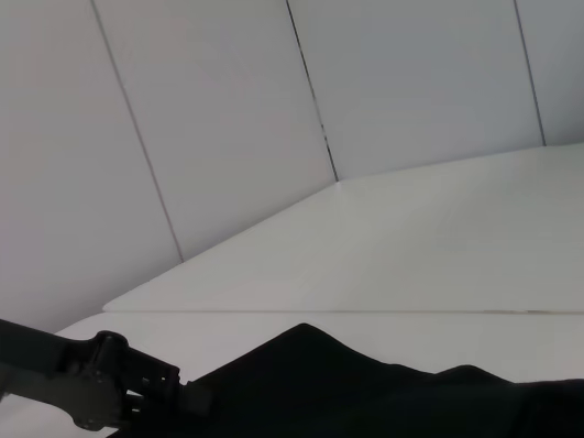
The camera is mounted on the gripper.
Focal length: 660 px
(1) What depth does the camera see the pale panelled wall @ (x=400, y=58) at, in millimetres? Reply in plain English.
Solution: The pale panelled wall @ (x=400, y=58) appears at a camera distance of 1097 millimeters.
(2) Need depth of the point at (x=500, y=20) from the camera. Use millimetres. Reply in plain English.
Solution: The picture puts the point at (x=500, y=20) at a depth of 978 millimeters.
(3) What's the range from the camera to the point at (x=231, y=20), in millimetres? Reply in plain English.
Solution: The point at (x=231, y=20) lies at roughly 1100 millimeters from the camera.
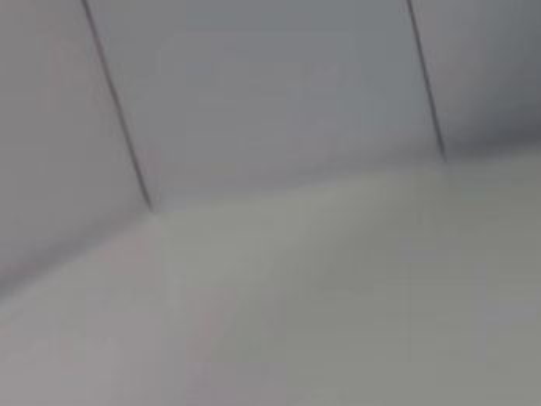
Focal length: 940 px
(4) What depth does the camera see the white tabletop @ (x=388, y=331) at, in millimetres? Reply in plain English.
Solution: The white tabletop @ (x=388, y=331) appears at a camera distance of 630 millimeters.
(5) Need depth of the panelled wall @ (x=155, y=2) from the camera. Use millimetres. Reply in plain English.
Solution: The picture puts the panelled wall @ (x=155, y=2) at a depth of 1107 millimeters.
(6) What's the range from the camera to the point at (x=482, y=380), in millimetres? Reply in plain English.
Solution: The point at (x=482, y=380) lies at roughly 519 millimeters from the camera.
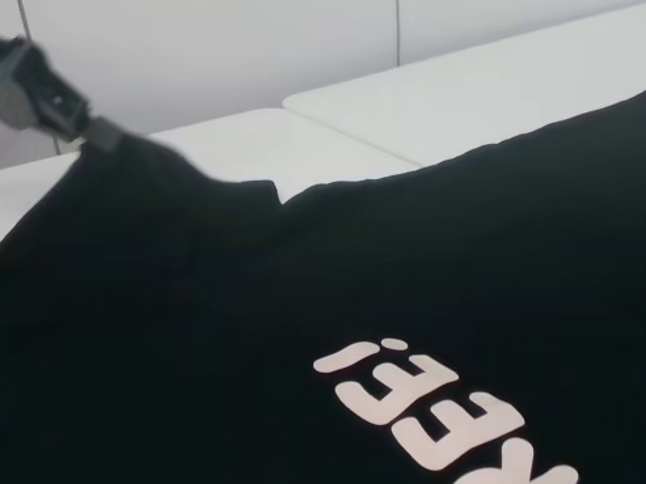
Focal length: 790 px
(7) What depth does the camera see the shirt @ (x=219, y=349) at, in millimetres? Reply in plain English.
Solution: The shirt @ (x=219, y=349) appears at a camera distance of 405 millimeters.
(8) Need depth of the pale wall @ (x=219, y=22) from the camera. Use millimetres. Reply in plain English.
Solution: The picture puts the pale wall @ (x=219, y=22) at a depth of 791 millimeters.
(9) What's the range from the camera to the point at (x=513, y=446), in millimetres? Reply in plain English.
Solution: The point at (x=513, y=446) lies at roughly 326 millimeters from the camera.
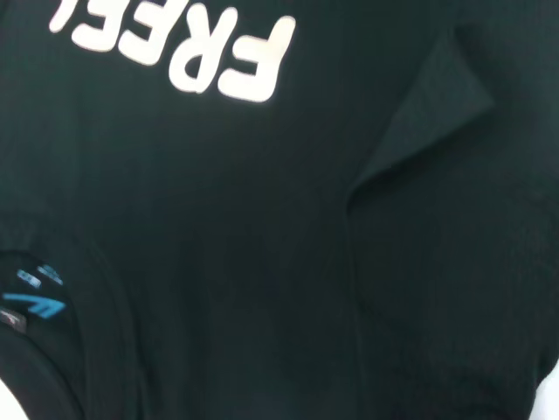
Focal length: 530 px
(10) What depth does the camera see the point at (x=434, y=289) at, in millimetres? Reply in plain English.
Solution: The point at (x=434, y=289) appears at a camera distance of 217 millimeters.
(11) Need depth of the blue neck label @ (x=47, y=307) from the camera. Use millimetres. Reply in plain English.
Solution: The picture puts the blue neck label @ (x=47, y=307) at a depth of 280 millimeters.
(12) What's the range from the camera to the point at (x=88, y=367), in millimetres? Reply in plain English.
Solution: The point at (x=88, y=367) lies at roughly 260 millimeters from the camera.
